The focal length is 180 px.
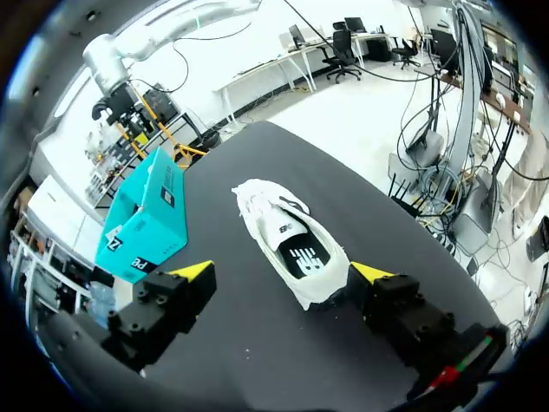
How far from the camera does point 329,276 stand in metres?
0.165

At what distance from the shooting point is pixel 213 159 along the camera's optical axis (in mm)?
629

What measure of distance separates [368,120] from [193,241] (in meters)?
1.967

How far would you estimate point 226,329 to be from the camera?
0.258 metres

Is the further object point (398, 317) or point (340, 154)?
point (340, 154)

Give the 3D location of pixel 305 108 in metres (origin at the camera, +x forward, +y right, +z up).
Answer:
(2.229, 0.423, 1.331)

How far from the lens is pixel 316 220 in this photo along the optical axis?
1.057 feet

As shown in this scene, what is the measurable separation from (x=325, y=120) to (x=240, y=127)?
1.354m

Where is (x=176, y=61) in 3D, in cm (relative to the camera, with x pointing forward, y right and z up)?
(179.2, -150.7, 216.6)

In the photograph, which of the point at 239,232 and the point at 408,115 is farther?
the point at 408,115

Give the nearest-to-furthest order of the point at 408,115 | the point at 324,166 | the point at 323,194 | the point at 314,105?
the point at 323,194, the point at 324,166, the point at 408,115, the point at 314,105

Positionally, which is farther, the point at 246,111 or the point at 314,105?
the point at 246,111

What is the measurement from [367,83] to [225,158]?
9.432ft

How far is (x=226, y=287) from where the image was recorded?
1.017ft

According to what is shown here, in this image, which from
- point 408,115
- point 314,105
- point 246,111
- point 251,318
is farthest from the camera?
point 246,111

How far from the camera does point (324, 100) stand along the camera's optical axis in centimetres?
220.8

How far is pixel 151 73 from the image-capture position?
5.604 feet

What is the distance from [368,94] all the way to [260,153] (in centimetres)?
240.7

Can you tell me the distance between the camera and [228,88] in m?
2.563

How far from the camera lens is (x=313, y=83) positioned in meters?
2.484

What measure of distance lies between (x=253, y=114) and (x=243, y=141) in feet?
8.282

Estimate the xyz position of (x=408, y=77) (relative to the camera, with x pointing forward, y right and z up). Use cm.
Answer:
(187.1, 226.1, 217.3)

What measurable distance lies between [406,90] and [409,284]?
9.878 ft
